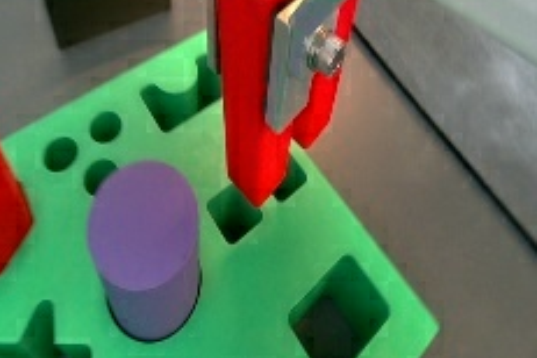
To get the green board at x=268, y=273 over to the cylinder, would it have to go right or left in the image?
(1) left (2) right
1

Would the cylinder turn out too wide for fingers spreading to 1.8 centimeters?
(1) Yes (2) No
1

